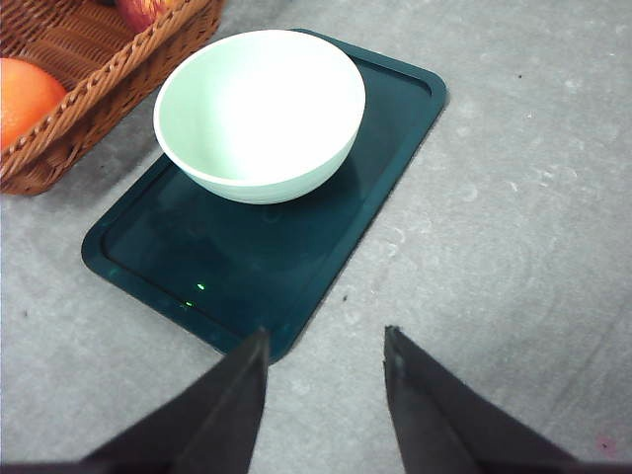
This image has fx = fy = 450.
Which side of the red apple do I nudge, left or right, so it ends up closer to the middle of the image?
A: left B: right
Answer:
A
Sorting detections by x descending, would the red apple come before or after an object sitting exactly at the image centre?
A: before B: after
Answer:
B
